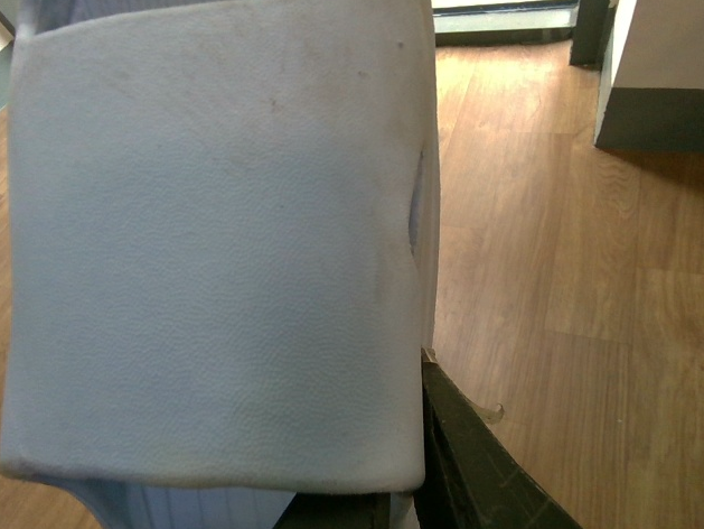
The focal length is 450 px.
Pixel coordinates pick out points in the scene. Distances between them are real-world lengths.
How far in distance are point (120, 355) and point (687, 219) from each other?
69.7 centimetres

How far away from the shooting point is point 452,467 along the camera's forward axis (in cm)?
6.4

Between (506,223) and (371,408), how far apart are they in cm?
60.3

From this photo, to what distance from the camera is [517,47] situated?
2.815ft

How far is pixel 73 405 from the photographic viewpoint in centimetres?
6.3

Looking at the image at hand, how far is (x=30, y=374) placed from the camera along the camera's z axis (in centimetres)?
6.7

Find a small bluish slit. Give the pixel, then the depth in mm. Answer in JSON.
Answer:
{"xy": [415, 213], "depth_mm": 75}

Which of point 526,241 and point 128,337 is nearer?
point 128,337

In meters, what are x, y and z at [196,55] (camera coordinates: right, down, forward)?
(-0.022, -0.030, 0.064)

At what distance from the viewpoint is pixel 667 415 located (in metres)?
0.453

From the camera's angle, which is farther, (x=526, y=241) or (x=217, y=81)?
(x=526, y=241)

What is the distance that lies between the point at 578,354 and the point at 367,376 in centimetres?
51.5

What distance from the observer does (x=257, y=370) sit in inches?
2.36

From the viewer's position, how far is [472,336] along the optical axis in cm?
54.0

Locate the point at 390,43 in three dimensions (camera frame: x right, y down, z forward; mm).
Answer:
(6, -35, 71)

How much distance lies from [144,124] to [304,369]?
0.042 metres

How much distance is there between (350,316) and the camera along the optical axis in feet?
0.211

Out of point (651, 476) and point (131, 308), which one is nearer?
point (131, 308)
